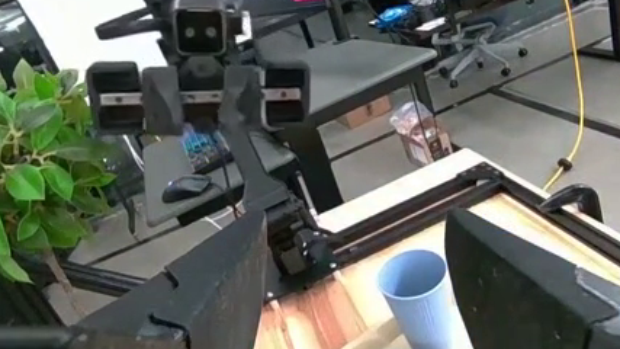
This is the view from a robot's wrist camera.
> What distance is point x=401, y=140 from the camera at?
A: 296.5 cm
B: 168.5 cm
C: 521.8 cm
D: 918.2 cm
A: 296.5 cm
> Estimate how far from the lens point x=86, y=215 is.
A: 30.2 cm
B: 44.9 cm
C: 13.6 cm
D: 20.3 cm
B: 44.9 cm
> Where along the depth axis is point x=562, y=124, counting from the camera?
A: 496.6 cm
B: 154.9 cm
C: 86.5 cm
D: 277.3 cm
D: 277.3 cm
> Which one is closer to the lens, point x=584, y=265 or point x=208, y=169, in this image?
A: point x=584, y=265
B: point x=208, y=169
A: point x=584, y=265
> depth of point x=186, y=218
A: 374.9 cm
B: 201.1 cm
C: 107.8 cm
C: 107.8 cm
